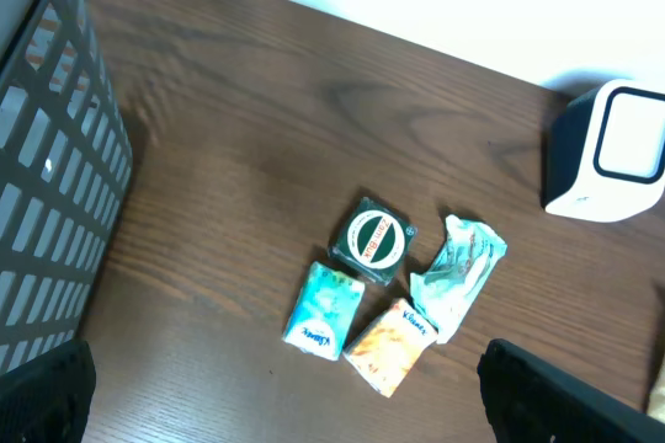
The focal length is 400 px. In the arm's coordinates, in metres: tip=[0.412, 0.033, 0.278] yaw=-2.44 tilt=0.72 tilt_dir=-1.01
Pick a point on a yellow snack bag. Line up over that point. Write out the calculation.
Yellow snack bag: pixel (383, 355)
Going straight down, the gripper lands at: (243, 336)
Error right in the image ≈ 0.123 m
Error up in the image ≈ -0.015 m
Image right, in the arm's axes = (cos(yaw), sin(yaw)) = (cos(-2.44), sin(-2.44)) = (-0.764, -0.645)
Image up, in the arm's axes = (-sin(yaw), cos(yaw)) = (0.645, -0.764)
Move = error right * image right + error up * image up = 0.123 * (-0.764, -0.645) + (-0.015) * (0.645, -0.764) = (-0.104, -0.068) m
Goal = tip + move = (0.412, 0.033) + (-0.104, -0.068) = (0.308, -0.035) m
Distance to move = sqrt((-0.104)^2 + (-0.068)^2) = 0.124 m
Already lined up (within 0.02 m)? 0.124 >= 0.02, so no
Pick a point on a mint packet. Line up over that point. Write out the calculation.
Mint packet: pixel (331, 293)
Going straight down, the gripper lands at: (243, 336)
Error right in the image ≈ 0.076 m
Error up in the image ≈ 0.038 m
Image right, in the arm's axes = (cos(yaw), sin(yaw)) = (cos(-2.44), sin(-2.44)) = (-0.764, -0.645)
Image up, in the arm's axes = (-sin(yaw), cos(yaw)) = (0.645, -0.764)
Move = error right * image right + error up * image up = 0.076 * (-0.764, -0.645) + 0.038 * (0.645, -0.764) = (-0.034, -0.078) m
Goal = tip + move = (0.412, 0.033) + (-0.034, -0.078) = (0.378, -0.045) m
Distance to move = sqrt((-0.034)^2 + (-0.078)^2) = 0.085 m
Already lined up (within 0.02 m)? 0.085 >= 0.02, so no
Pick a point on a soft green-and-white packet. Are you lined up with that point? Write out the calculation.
Soft green-and-white packet: pixel (443, 289)
Going straight down, the gripper lands at: (243, 336)
Error right in the image ≈ 0.179 m
Error up in the image ≈ 0.043 m
Image right, in the arm's axes = (cos(yaw), sin(yaw)) = (cos(-2.44), sin(-2.44)) = (-0.764, -0.645)
Image up, in the arm's axes = (-sin(yaw), cos(yaw)) = (0.645, -0.764)
Move = error right * image right + error up * image up = 0.179 * (-0.764, -0.645) + 0.043 * (0.645, -0.764) = (-0.109, -0.148) m
Goal = tip + move = (0.412, 0.033) + (-0.109, -0.148) = (0.303, -0.115) m
Distance to move = sqrt((-0.109)^2 + (-0.148)^2) = 0.184 m
Lined up (within 0.02 m)? 0.184 >= 0.02, so no
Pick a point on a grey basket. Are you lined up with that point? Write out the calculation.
Grey basket: pixel (11, 153)
Going straight down, the gripper lands at: (243, 336)
Error right in the image ≈ -0.104 m
Error up in the image ≈ 0.076 m
Image right, in the arm's axes = (cos(yaw), sin(yaw)) = (cos(-2.44), sin(-2.44)) = (-0.764, -0.645)
Image up, in the arm's axes = (-sin(yaw), cos(yaw)) = (0.645, -0.764)
Move = error right * image right + error up * image up = -0.104 * (-0.764, -0.645) + 0.076 * (0.645, -0.764) = (0.128, 0.009) m
Goal = tip + move = (0.412, 0.033) + (0.128, 0.009) = (0.540, 0.042) m
Distance to move = sqrt(0.128^2 + 0.009^2) = 0.128 m
Lined up (within 0.02 m)? 0.128 >= 0.02, so no
